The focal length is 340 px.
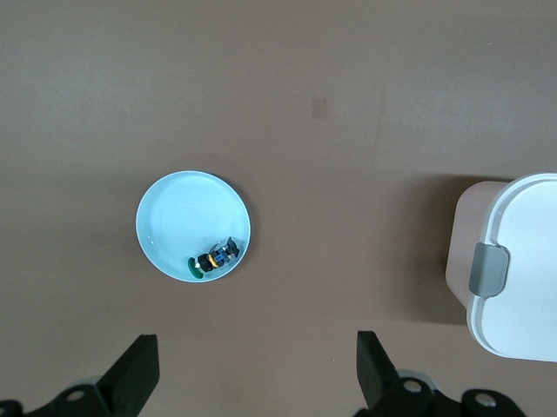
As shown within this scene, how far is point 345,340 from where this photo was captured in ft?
1.929

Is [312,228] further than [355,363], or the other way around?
[355,363]

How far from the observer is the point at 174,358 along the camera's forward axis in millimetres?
606

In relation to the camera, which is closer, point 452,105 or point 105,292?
point 452,105

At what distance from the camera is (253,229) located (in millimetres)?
556

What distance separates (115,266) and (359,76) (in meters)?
0.505

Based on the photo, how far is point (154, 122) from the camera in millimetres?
528

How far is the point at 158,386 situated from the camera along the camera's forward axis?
618mm

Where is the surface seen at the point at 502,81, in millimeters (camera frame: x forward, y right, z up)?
(499, 331, 196)

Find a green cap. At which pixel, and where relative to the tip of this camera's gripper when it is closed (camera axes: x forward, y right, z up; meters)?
(194, 268), offset (0.371, -0.127, -0.028)

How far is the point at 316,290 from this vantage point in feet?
1.877

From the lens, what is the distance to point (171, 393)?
0.620m

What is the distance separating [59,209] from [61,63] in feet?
0.761

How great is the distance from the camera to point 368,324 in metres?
0.581

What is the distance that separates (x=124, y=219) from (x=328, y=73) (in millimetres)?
402

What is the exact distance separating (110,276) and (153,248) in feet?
0.321

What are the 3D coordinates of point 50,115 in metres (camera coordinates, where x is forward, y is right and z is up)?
(0.531, -0.368, 0.153)

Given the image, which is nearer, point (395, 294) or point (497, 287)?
point (497, 287)
